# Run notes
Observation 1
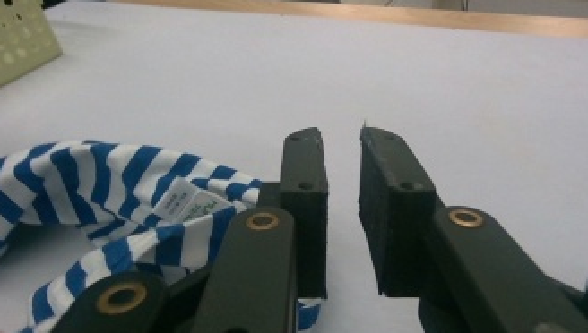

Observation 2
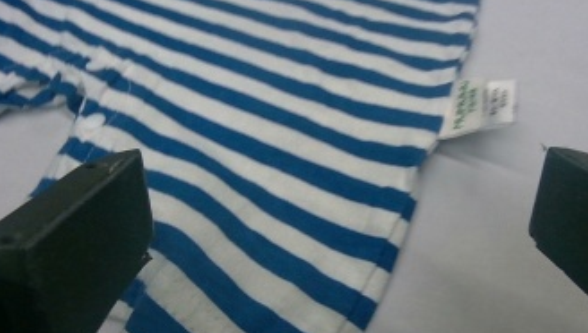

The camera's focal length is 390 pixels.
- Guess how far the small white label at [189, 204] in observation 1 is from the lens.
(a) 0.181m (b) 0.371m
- a
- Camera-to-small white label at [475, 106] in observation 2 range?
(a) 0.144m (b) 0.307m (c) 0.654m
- a
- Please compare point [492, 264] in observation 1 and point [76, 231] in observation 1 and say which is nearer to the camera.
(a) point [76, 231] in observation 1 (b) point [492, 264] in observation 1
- b
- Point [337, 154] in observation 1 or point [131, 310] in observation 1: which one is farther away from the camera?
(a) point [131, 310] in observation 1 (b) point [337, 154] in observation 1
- b
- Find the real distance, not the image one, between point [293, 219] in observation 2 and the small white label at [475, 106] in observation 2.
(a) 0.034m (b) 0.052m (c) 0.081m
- c
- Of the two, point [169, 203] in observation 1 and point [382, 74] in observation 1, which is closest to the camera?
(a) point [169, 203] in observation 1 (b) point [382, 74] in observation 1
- a
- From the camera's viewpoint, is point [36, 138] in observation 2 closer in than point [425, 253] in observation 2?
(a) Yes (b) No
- b
